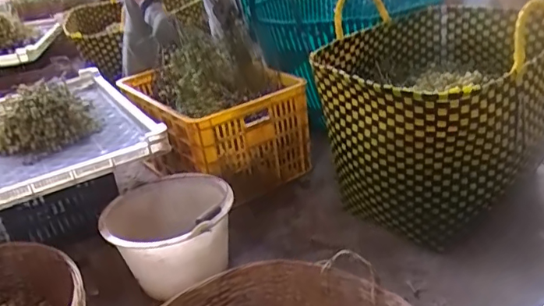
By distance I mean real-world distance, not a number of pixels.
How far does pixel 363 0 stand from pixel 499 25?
590 mm

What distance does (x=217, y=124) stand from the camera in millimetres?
1305

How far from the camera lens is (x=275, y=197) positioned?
1457mm

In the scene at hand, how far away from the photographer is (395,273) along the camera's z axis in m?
1.158

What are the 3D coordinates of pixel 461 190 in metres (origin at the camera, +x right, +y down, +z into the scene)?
(0.428, 0.085, 1.108)

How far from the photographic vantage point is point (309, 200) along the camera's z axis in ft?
5.229

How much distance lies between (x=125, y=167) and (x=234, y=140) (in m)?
0.456

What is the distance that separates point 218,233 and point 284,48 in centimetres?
74.4

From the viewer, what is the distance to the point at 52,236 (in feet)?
4.988

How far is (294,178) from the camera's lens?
5.198 feet

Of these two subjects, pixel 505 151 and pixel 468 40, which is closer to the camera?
pixel 505 151

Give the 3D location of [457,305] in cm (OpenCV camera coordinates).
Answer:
(40.9, 33.7, 107.4)

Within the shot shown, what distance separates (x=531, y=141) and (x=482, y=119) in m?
0.183

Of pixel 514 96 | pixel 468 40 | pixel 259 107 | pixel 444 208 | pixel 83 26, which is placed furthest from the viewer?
pixel 83 26

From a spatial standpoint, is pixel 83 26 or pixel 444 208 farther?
pixel 83 26

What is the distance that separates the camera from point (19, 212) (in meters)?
1.454

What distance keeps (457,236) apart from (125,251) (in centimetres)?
77.3

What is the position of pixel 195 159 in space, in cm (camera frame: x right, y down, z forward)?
(-20.7, 1.9, 136.3)

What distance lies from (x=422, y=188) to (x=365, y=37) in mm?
501

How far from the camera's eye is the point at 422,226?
3.853ft

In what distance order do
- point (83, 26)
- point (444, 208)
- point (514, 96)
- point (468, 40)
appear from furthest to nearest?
point (83, 26) → point (468, 40) → point (444, 208) → point (514, 96)

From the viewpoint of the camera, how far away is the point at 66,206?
143.6 cm

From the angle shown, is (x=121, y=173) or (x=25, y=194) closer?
(x=25, y=194)
